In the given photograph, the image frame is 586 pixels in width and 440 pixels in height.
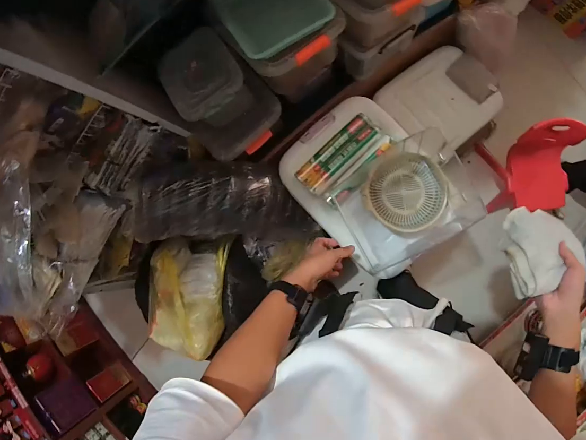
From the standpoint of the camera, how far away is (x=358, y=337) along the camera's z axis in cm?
36.3

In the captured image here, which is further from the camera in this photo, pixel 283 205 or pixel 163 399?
pixel 283 205

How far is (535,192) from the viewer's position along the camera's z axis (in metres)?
1.038

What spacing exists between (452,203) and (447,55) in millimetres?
737

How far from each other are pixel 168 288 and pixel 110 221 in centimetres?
28.9

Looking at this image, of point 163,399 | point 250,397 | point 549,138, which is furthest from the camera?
point 549,138

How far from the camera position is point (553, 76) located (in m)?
1.466

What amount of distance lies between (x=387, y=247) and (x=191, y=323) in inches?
24.79

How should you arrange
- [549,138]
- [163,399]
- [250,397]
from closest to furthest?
[163,399] < [250,397] < [549,138]

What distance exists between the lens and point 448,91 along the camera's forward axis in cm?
107.9

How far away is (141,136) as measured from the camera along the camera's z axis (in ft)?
2.399

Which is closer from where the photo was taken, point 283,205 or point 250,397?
point 250,397

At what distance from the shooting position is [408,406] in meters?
0.241

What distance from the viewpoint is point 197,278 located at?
979 millimetres

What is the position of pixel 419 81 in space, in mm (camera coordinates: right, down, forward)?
(463, -547, 1112)

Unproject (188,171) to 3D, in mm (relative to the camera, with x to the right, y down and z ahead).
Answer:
(-285, -134, 845)

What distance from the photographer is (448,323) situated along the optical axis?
1.411ft

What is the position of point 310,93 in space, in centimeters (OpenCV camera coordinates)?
(4.4, -39.6, 96.7)

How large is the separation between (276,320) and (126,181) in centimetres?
59.6

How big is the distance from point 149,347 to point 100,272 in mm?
700

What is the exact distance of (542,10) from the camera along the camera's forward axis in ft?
3.810

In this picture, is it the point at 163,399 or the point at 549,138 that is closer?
the point at 163,399

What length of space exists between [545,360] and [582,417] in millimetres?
561
